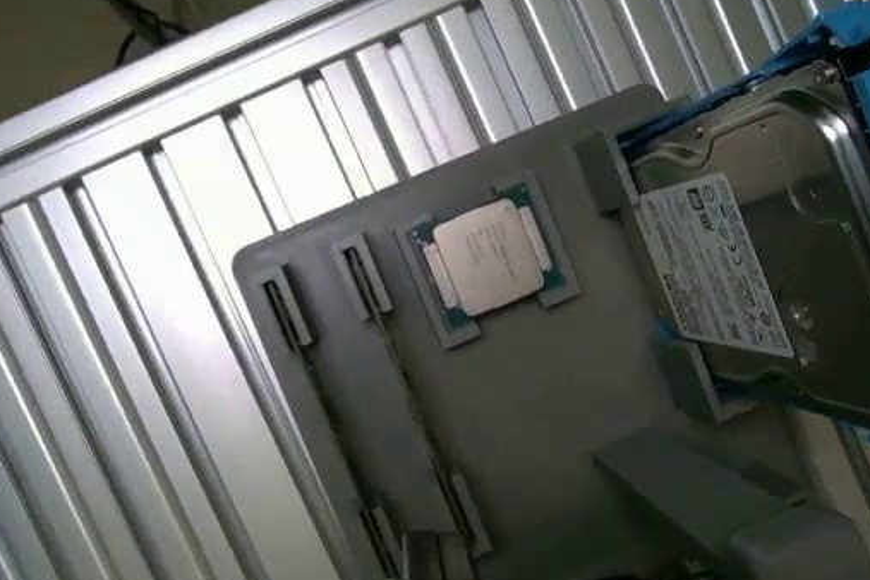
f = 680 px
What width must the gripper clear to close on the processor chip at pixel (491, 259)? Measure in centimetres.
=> around 4.4 centimetres
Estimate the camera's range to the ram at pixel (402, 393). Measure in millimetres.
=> around 301 millimetres
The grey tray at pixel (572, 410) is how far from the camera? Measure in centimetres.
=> around 30.3 centimetres
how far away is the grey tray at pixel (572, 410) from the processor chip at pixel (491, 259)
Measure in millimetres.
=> around 79 millimetres
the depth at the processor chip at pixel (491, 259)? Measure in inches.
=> around 11.3 inches
